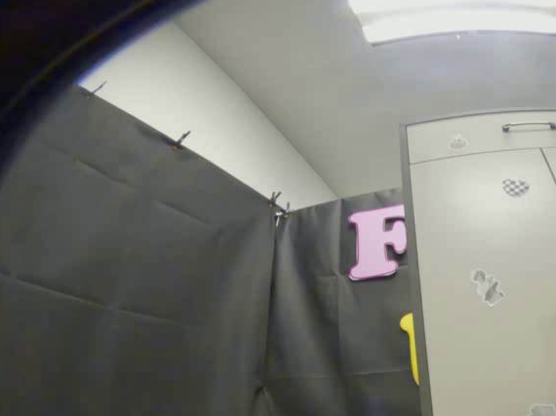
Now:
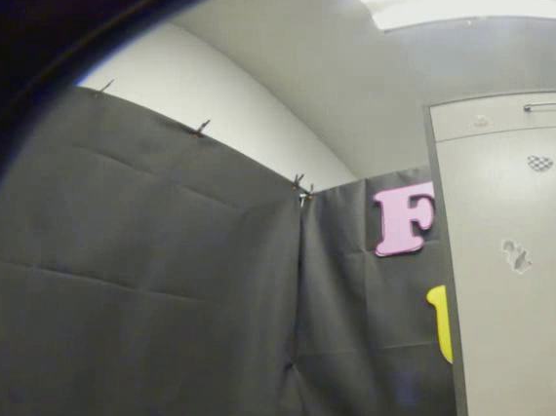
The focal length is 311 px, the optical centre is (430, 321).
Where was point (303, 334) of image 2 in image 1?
[275, 356]
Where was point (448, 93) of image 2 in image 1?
[428, 110]
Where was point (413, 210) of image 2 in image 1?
[388, 233]
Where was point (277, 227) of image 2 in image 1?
[251, 246]
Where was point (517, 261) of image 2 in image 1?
[488, 292]
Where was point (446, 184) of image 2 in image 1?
[417, 208]
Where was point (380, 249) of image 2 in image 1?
[354, 273]
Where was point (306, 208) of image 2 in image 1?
[281, 227]
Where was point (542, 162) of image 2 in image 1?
[518, 186]
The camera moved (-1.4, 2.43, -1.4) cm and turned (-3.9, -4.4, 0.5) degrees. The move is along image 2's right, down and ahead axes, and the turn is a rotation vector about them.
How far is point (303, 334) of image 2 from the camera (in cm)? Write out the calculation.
Match in image 1: (275, 356)
Lens distortion: too large to triangulate
Depth ≈ 116.8 cm
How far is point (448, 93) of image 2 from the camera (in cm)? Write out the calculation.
Match in image 1: (428, 110)
Lens distortion: too large to triangulate
Depth ≈ 170.8 cm
